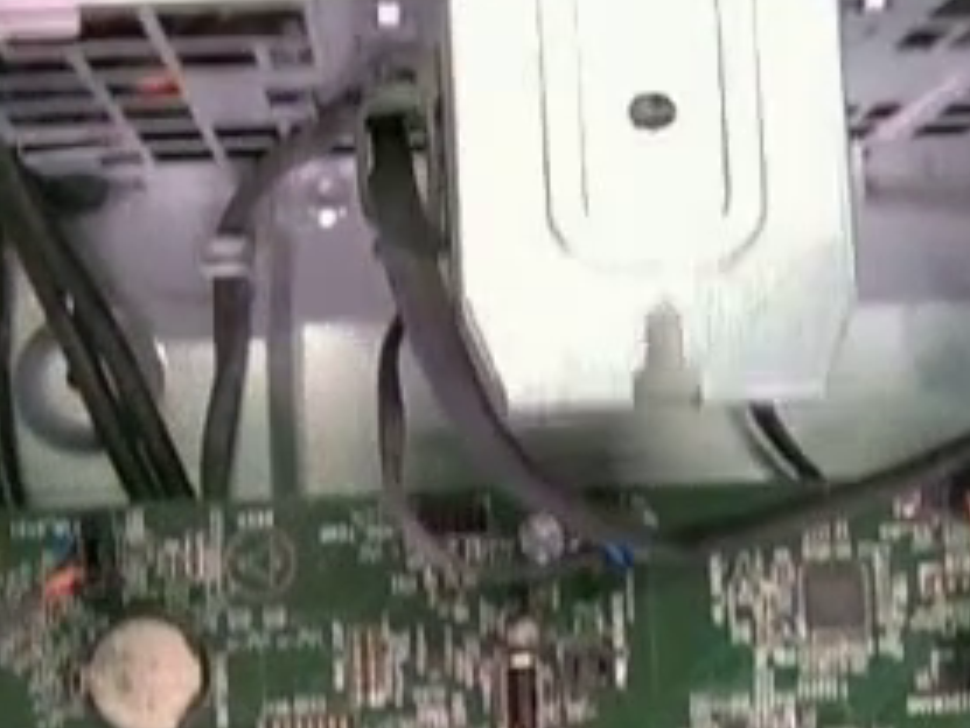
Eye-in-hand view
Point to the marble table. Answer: Not in this picture
Is the round coin battery at (x=145, y=677) small enough across to fit a 0.97 centimetres opening? Reply YES or NO. Answer: NO
